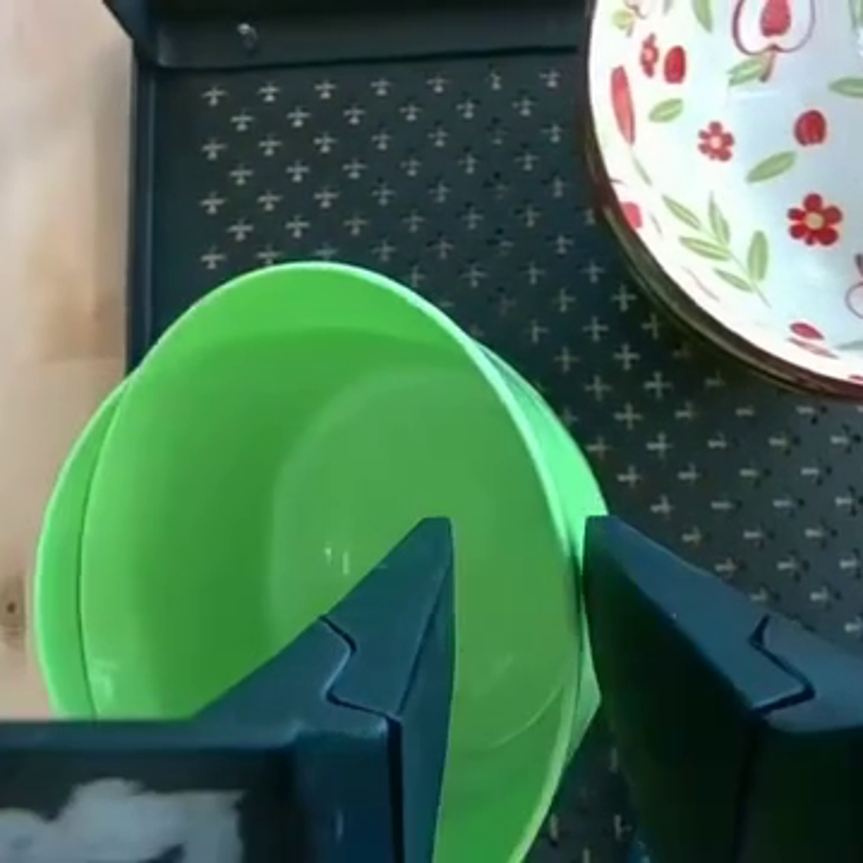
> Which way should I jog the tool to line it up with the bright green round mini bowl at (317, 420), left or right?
Left.
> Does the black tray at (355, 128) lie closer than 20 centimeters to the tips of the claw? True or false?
True.
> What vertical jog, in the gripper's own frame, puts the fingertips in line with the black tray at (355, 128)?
Up by 5.7 centimeters.
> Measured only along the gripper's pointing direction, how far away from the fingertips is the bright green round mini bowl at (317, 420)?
Approx. 7.8 centimeters.
